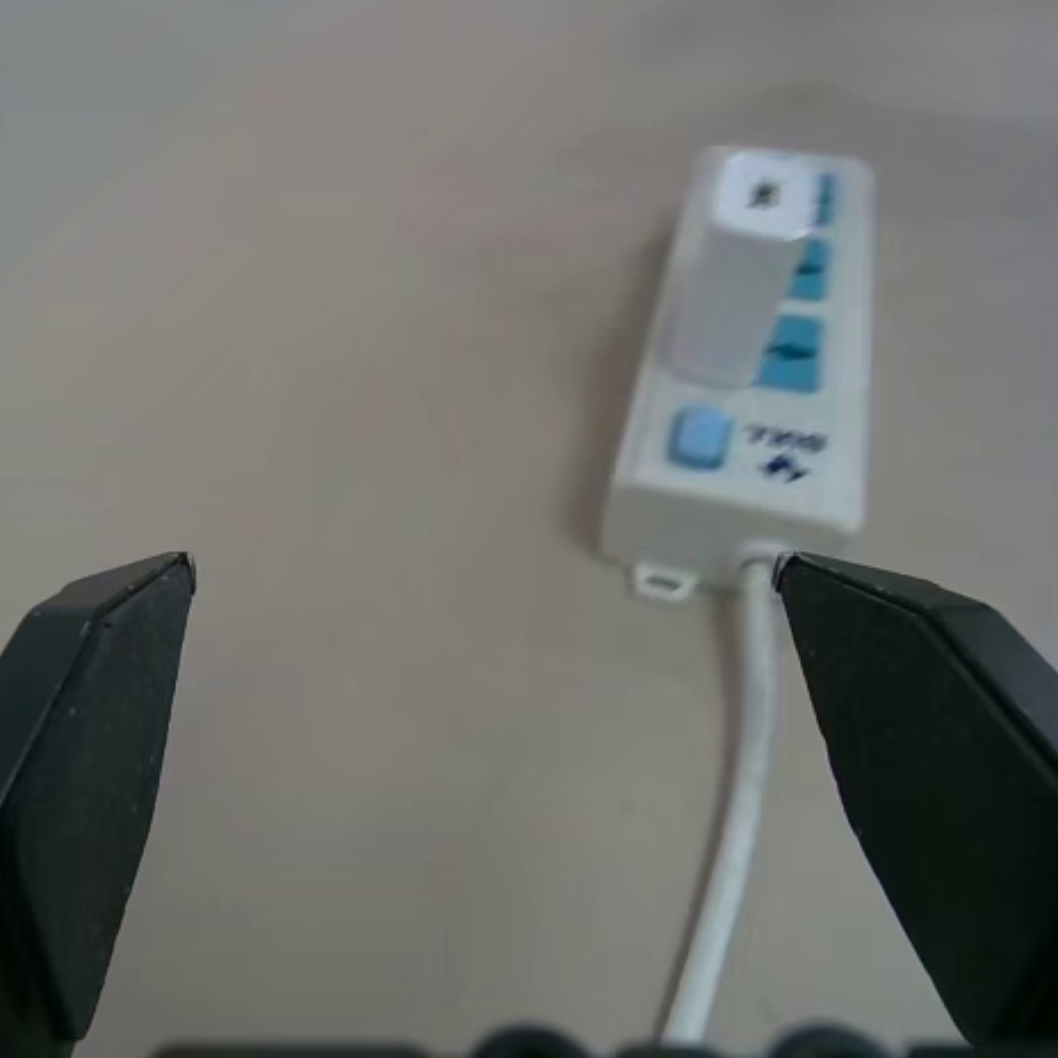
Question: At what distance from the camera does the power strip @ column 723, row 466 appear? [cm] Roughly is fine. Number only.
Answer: 21

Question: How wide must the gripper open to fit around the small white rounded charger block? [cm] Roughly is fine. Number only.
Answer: 2

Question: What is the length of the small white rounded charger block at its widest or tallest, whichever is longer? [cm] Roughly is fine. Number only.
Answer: 6

